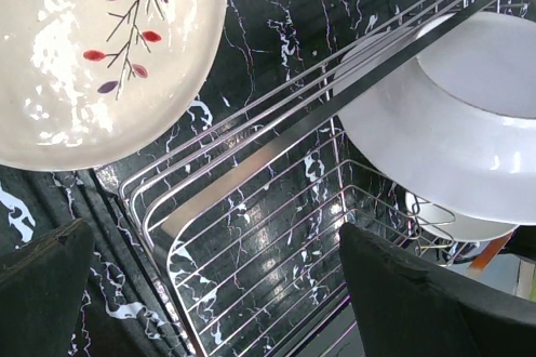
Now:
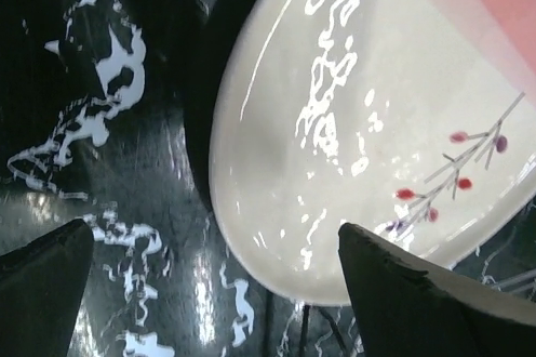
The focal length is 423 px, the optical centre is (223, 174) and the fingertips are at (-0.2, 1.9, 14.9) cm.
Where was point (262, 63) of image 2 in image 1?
out of view
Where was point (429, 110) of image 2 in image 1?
out of view
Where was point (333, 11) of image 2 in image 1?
out of view
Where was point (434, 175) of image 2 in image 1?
[114, 34]
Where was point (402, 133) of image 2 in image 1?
[49, 1]
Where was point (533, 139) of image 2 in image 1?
out of view
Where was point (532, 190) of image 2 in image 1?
[217, 29]
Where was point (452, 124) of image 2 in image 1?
out of view
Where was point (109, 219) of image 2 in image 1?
out of view
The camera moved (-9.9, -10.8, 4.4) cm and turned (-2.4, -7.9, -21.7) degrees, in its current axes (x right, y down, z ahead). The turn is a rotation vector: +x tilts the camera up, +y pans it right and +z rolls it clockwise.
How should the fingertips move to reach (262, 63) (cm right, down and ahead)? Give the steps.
Match in image 1: out of view, so can't triangulate
Depth ≈ 14.2 cm
Right of the camera = (x - centre x) × depth / focal length = (262 - 223) × 14.2 / 423 = 1.3 cm
Down from the camera = (y - centre y) × depth / focal length = (63 - 174) × 14.2 / 423 = -3.7 cm
Offset = (right, down, depth) - fingertips = (1.3, -3.7, 14.2) - (-0.2, 1.9, 14.9) = (1.5, -5.6, -0.7) cm
Would the fingertips close on that exact spot? no
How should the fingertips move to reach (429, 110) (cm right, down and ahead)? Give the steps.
Match in image 1: out of view, so can't triangulate
Depth ≈ 18.5 cm
Right of the camera = (x - centre x) × depth / focal length = (429 - 223) × 18.5 / 423 = 9.0 cm
Down from the camera = (y - centre y) × depth / focal length = (110 - 174) × 18.5 / 423 = -2.8 cm
Offset = (right, down, depth) - fingertips = (9.0, -2.8, 18.5) - (-0.2, 1.9, 14.9) = (9.2, -4.7, 3.6) cm
Would the fingertips close on that exact spot? no
